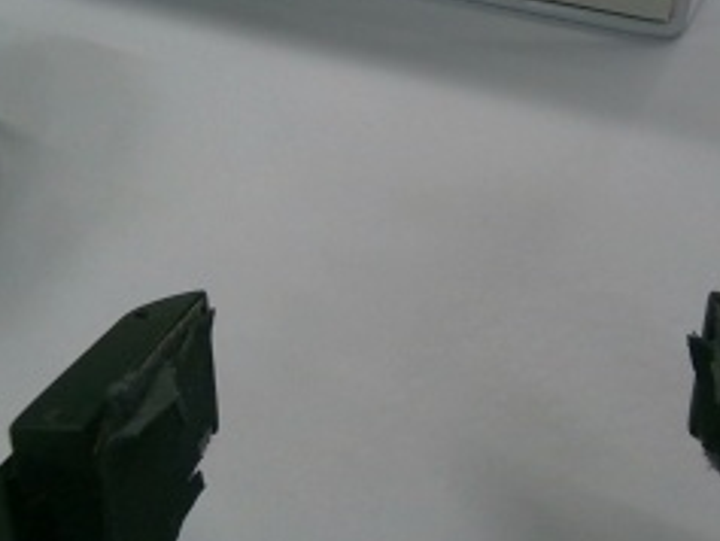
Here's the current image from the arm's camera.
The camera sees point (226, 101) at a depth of 24cm.
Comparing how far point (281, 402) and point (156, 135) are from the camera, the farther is point (156, 135).
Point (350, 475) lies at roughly 15cm from the camera.
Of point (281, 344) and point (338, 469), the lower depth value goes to point (338, 469).
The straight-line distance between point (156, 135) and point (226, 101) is 3cm.
